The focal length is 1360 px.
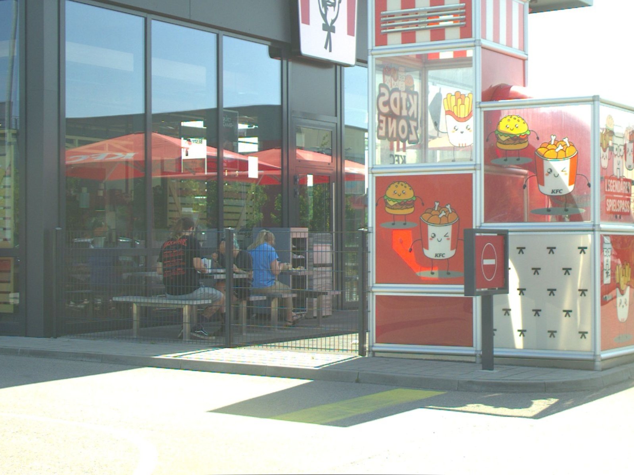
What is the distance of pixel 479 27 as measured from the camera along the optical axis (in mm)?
13233

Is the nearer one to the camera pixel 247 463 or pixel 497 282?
pixel 247 463

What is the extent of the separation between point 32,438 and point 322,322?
1000 cm

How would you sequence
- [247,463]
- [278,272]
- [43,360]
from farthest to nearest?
[278,272] → [43,360] → [247,463]

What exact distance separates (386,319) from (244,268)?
9.77 feet

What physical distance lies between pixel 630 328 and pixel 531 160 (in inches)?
73.9

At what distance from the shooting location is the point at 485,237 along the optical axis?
43.0ft

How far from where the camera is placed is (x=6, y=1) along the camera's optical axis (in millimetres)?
16303

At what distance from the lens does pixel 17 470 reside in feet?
26.9

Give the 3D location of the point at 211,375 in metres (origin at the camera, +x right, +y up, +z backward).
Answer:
(-1.01, -1.31, -12.97)

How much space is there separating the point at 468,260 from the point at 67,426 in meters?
4.89

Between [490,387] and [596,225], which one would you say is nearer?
[490,387]

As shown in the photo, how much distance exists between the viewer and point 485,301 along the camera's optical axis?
13236 mm

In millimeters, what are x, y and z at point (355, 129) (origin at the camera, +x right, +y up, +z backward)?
(627, 1733, -21938)

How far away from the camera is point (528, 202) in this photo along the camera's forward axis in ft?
46.0

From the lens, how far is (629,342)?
13048mm

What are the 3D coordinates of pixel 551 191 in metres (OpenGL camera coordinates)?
(2.21, 0.43, -12.79)

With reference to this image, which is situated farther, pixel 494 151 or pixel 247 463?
pixel 494 151

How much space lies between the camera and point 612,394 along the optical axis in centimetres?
1177

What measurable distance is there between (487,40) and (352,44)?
8.42 meters

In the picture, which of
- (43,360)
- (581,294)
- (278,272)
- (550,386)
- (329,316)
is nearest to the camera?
(550,386)

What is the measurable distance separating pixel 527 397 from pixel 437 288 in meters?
2.18

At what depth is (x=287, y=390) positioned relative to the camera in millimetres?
11931
